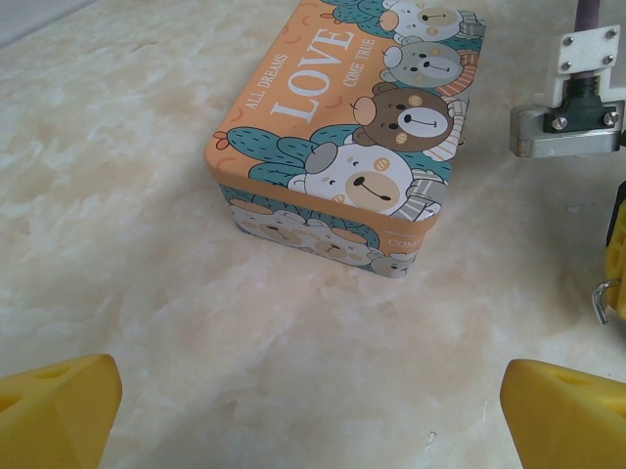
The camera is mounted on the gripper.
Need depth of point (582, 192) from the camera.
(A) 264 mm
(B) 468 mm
(A) 264 mm
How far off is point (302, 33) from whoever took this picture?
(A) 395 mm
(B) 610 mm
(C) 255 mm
(C) 255 mm
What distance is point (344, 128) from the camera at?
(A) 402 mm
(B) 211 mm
(B) 211 mm
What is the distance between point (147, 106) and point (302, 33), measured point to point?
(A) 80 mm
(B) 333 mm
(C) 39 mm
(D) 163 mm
(D) 163 mm
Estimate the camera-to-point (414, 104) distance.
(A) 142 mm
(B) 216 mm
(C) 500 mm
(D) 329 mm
(B) 216 mm
